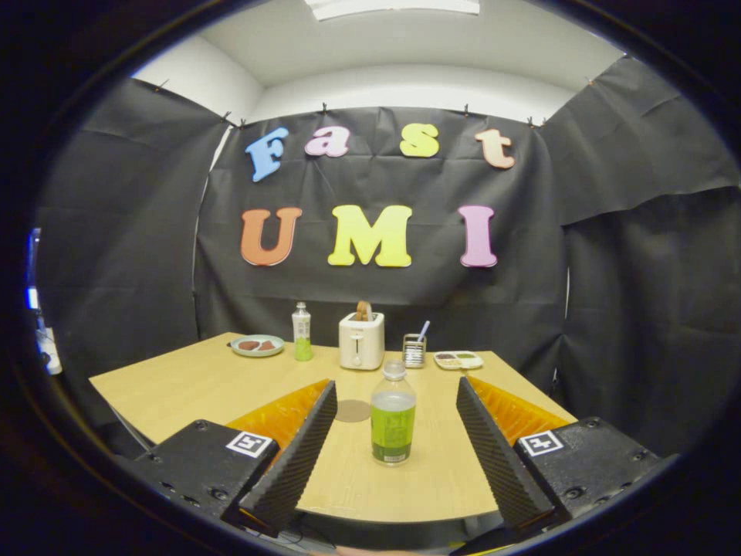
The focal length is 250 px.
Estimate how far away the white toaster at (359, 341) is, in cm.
72.8
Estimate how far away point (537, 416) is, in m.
0.088
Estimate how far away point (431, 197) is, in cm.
103.1
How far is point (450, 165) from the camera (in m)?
1.035
